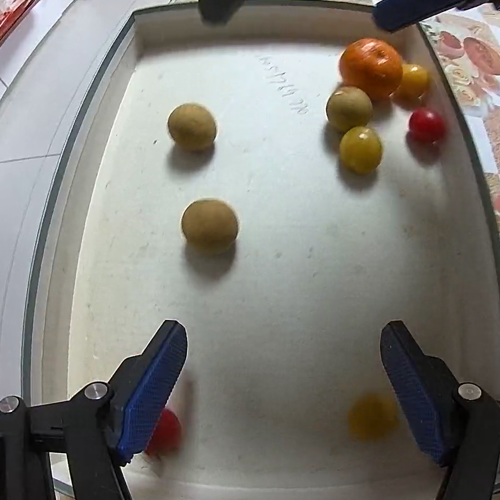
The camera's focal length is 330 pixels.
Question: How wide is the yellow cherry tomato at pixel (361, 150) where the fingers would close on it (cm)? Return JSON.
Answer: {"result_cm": 2}

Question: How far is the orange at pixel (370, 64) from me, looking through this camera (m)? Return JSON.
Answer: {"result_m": 0.16}

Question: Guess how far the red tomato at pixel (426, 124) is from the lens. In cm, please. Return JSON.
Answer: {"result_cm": 17}

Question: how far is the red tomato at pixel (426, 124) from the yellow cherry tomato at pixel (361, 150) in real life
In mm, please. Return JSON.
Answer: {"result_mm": 50}

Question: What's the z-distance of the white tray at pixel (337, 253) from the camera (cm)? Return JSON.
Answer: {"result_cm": 15}

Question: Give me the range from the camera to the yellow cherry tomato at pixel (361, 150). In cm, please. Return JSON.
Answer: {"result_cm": 15}

